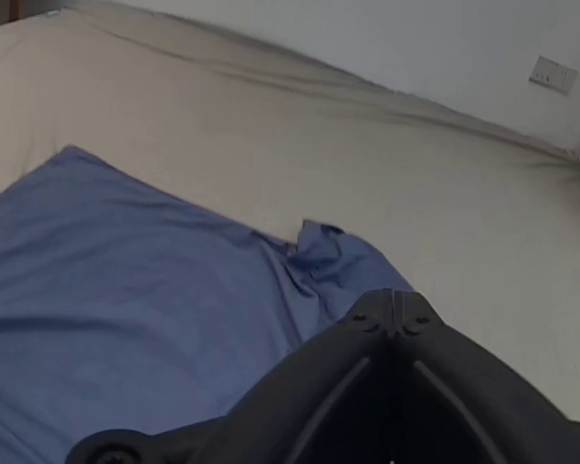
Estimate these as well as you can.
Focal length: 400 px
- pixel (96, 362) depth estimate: 39.4 centimeters
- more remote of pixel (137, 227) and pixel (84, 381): Pixel (137, 227)
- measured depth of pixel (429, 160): 92.4 centimeters
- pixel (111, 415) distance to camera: 35.8 centimeters
